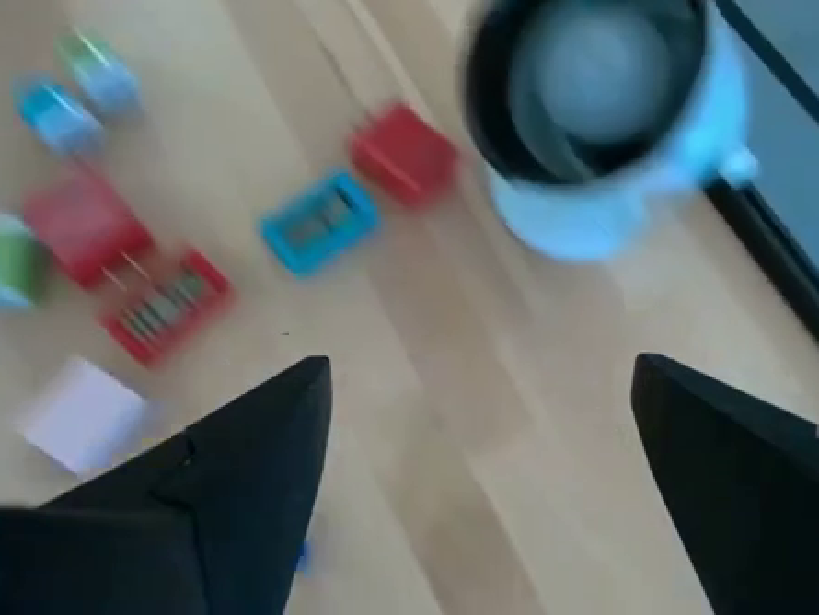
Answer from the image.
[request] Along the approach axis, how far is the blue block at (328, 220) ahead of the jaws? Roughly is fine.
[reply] 10 in
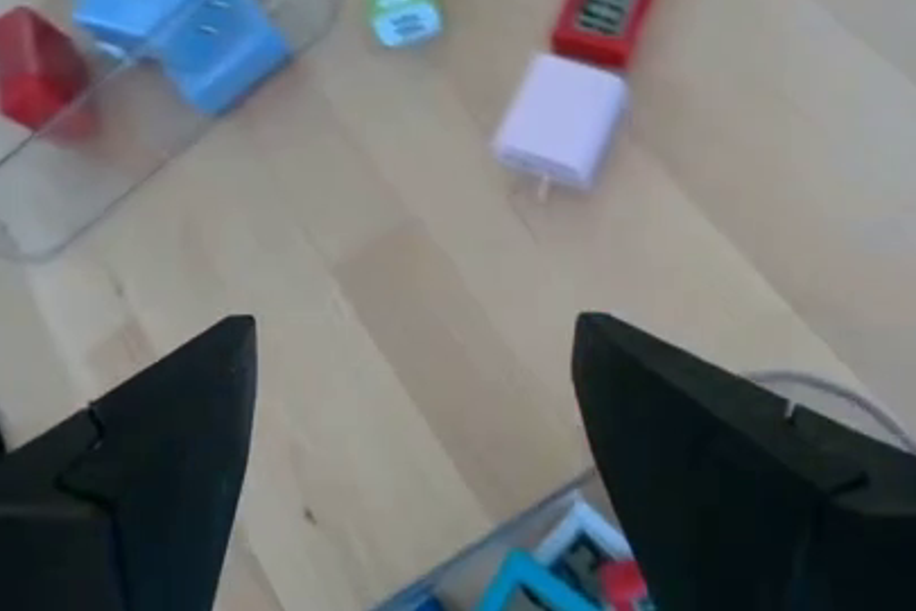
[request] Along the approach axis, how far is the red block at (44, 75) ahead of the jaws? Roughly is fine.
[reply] 11 in
